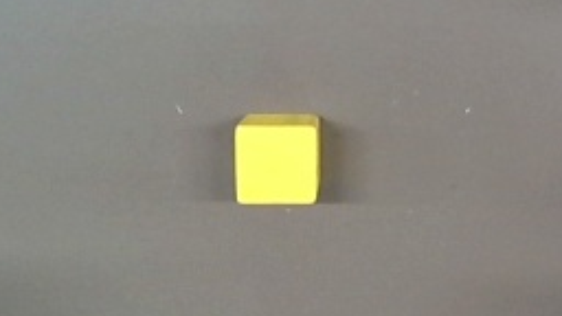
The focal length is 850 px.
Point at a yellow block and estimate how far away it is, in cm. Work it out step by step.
Pixel: (277, 161)
Opposite edges: (233, 160), (323, 160)
Size in pixels = 323 - 233 = 90 px
Actual size ≈ 5.5 cm
Depth = focal length × actual size / size in pixels = 850 × 5.5 / 90 = 51.9 cm
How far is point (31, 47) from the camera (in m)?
0.556
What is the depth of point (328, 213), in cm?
57.9
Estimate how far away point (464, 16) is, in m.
0.553
